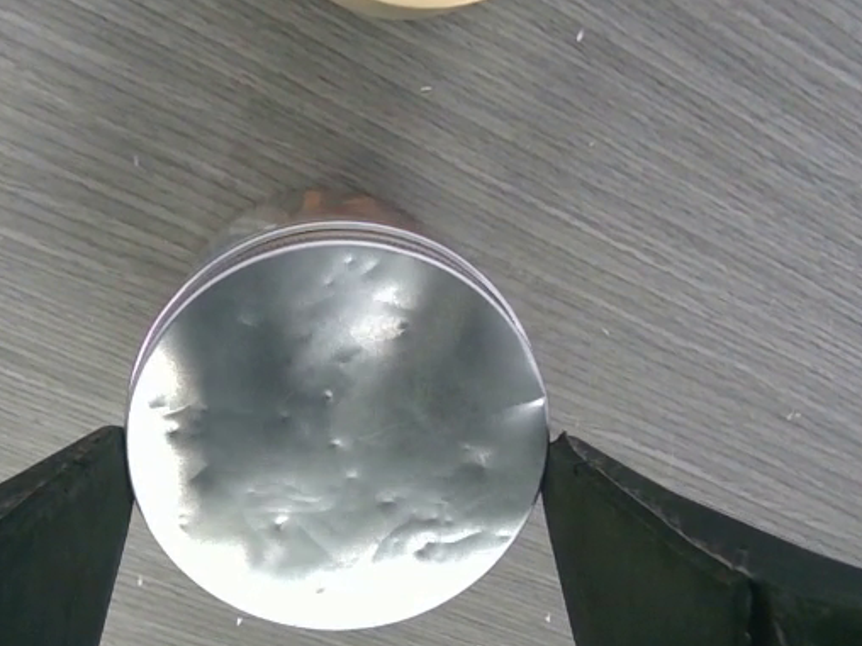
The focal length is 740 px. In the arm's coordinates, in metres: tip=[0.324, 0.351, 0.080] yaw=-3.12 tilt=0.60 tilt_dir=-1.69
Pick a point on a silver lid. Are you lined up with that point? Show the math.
Silver lid: pixel (336, 426)
Spot straight below the gripper: (335, 447)
Error right in the picture: about 0.000 m
Error up in the picture: about 0.008 m
Picture right, in the arm's axes = (cos(yaw), sin(yaw)) = (cos(-3.12), sin(-3.12)) = (-1.000, -0.022)
Picture up, in the arm's axes = (-sin(yaw), cos(yaw)) = (0.022, -1.000)
Move = error right * picture right + error up * picture up = 0.000 * (-1.000, -0.022) + 0.008 * (0.022, -1.000) = (0.000, -0.008) m
Goal = tip + move = (0.324, 0.351) + (0.000, -0.008) = (0.324, 0.343) m
Distance to move = sqrt(0.000^2 + (-0.008)^2) = 0.008 m
Lined up (within 0.02 m)? 0.008 < 0.02, so yes
